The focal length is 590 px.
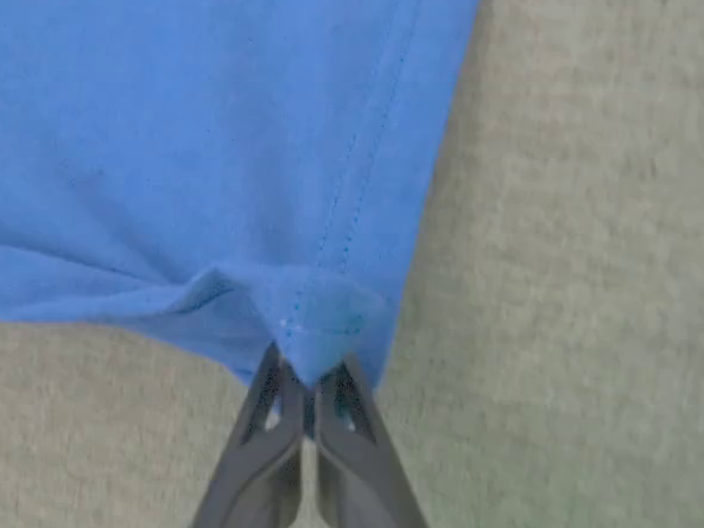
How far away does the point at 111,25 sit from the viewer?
0.460ft

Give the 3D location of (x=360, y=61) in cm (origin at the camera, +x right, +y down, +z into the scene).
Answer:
(0.2, -4.3, 12.6)

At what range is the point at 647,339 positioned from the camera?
0.115 m

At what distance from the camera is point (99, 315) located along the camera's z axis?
120mm

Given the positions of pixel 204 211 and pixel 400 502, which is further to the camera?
pixel 204 211

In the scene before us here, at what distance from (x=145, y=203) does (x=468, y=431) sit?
3.32 inches

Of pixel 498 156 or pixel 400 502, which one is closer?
pixel 400 502

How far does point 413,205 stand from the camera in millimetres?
122

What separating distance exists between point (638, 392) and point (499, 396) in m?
0.025

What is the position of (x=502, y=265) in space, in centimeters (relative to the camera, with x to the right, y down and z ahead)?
(3.0, 0.0, 12.1)

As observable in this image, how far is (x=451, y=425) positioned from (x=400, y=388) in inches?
0.48

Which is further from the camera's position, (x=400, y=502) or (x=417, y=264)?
(x=417, y=264)

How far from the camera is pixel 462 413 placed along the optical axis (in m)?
0.118

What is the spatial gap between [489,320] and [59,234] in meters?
0.097

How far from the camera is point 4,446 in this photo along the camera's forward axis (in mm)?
132

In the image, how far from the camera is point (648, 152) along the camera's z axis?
0.121m

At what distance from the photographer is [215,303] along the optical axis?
0.363 feet
